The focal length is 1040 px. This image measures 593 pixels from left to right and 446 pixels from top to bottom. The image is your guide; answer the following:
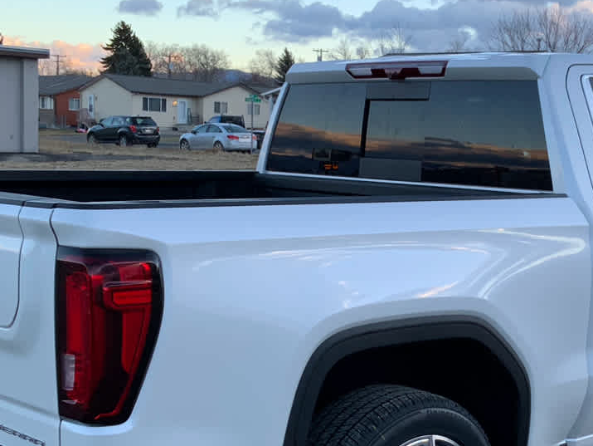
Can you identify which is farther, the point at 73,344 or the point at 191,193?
the point at 191,193

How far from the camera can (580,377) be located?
12.0ft

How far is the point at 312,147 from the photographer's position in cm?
503

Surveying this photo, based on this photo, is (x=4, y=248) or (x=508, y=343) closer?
(x=4, y=248)

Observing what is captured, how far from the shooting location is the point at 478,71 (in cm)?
416

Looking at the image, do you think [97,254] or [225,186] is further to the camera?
[225,186]

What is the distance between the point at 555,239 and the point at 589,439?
84cm

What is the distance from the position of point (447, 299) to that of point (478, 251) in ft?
0.74

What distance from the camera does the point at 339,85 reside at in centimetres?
486

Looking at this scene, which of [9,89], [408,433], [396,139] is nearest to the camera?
[408,433]

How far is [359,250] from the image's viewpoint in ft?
9.82

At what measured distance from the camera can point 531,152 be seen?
156 inches

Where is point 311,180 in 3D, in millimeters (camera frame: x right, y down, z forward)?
(73, -197, 4916)

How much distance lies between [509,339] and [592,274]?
19.2 inches

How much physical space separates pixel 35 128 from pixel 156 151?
22.2ft

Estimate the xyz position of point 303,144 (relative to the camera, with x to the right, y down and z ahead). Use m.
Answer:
(0.04, -0.38, 5.09)

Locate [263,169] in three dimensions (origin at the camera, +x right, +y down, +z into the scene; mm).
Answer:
(-160, -266, 5243)

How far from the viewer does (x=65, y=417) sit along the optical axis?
2611mm

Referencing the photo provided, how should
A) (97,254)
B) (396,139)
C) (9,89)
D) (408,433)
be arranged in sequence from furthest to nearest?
(9,89)
(396,139)
(408,433)
(97,254)

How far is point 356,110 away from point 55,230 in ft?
7.90

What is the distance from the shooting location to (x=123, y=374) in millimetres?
2559

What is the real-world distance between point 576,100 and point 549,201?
1.75 feet

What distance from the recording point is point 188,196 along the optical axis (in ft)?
17.3
